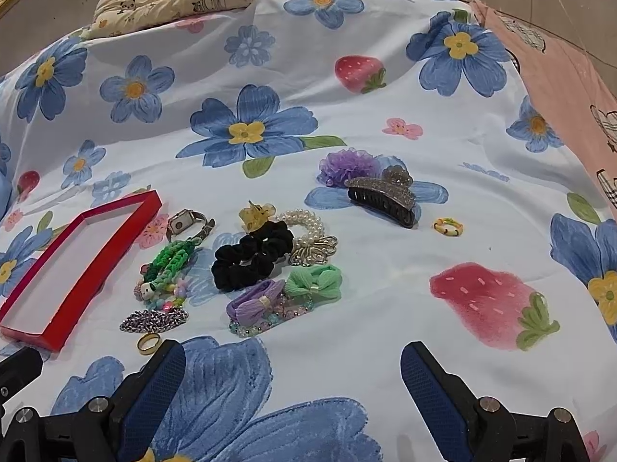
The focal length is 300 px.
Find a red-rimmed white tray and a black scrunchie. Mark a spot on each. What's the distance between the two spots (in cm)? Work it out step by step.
Red-rimmed white tray: at (40, 312), depth ≈ 29.9 cm
Black scrunchie: at (267, 245), depth ≈ 27.7 cm
Difference in the image plane ≈ 34.0 cm
Depth difference = 29.9 - 27.7 = 2.2 cm
Total distance = √(difference in the image plane² + depth difference²) = √(34.0² + 2.2²) = 34.1 cm
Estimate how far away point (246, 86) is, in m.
0.563
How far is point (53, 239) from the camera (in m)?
0.446
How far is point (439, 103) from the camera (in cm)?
49.1
